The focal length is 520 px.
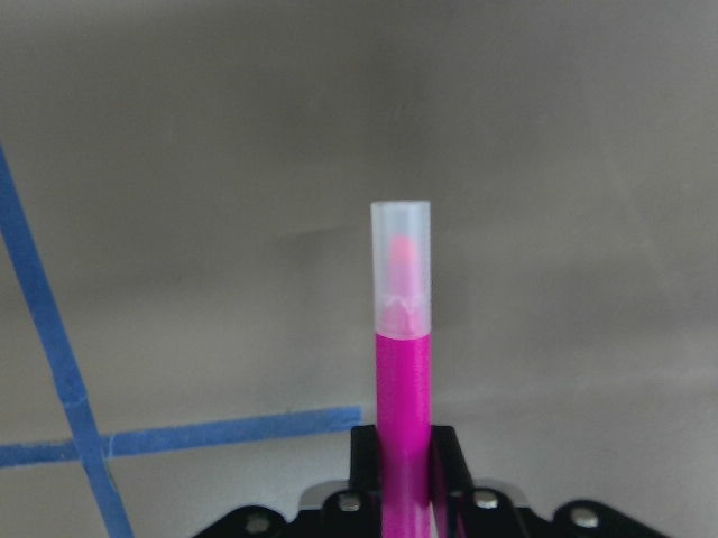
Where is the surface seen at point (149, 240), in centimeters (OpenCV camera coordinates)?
(-7.0, -0.9, 17.0)

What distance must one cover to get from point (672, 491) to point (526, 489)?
54 mm

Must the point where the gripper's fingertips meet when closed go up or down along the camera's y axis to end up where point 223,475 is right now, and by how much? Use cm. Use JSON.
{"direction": "down", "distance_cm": 1.9}

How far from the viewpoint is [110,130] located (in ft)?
0.524

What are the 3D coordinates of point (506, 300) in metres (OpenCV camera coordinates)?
(0.047, 0.011, 0.172)

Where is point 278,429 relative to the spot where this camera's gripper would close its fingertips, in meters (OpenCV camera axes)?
(-0.043, 0.000, 0.027)

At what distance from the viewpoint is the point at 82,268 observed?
17.3 centimetres

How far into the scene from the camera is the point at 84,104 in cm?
15.8

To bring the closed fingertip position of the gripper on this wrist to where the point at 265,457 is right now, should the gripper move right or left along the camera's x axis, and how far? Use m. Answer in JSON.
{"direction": "left", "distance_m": 0.048}

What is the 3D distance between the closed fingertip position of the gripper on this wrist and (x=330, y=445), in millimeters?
38

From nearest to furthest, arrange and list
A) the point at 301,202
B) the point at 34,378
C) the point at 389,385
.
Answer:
the point at 389,385 < the point at 301,202 < the point at 34,378

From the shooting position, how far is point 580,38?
149 millimetres

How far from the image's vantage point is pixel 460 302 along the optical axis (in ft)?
0.566

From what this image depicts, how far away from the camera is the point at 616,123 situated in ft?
0.509

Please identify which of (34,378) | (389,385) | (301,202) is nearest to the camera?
(389,385)

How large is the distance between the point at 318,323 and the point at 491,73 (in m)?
0.096

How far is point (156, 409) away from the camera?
0.187m

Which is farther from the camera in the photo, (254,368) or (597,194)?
(254,368)

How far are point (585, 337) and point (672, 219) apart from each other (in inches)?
1.84

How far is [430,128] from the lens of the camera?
15.7 centimetres

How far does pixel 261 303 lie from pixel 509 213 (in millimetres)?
86

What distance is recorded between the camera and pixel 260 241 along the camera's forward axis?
0.554 ft

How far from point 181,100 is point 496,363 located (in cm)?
13.3

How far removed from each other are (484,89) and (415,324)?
0.073 metres

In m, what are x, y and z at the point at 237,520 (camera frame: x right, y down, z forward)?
(-0.026, 0.051, 0.105)

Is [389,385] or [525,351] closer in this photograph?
[389,385]

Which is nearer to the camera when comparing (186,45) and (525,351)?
(186,45)
